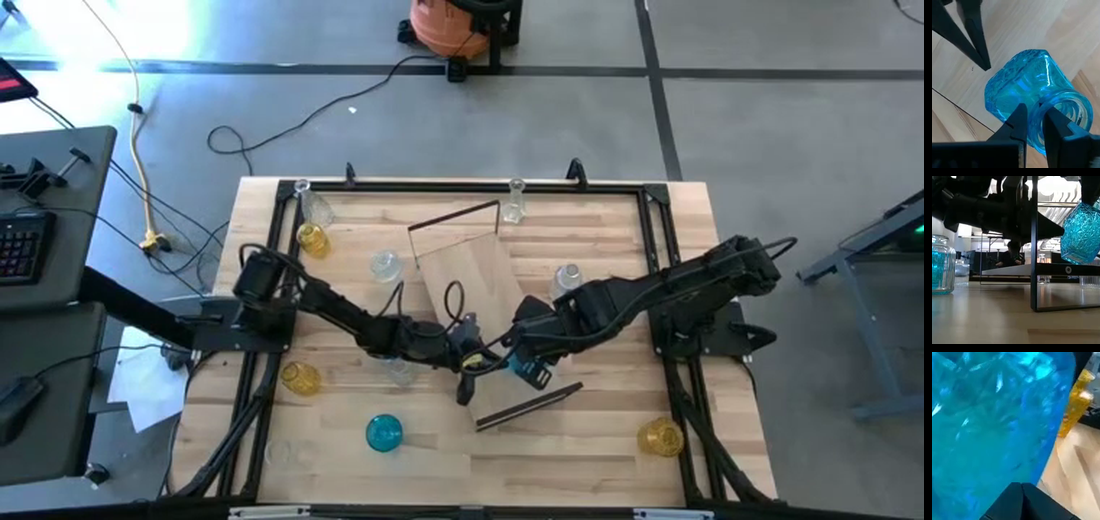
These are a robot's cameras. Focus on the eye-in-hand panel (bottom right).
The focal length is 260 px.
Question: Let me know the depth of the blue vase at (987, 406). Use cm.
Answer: 10.2 cm.

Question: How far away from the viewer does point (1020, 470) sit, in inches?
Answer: 4.7 in.

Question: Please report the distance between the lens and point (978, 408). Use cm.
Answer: 10.2 cm.

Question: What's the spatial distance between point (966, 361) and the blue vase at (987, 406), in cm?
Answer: 1.9 cm.

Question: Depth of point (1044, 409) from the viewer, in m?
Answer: 0.110 m.

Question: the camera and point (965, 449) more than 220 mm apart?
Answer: No.

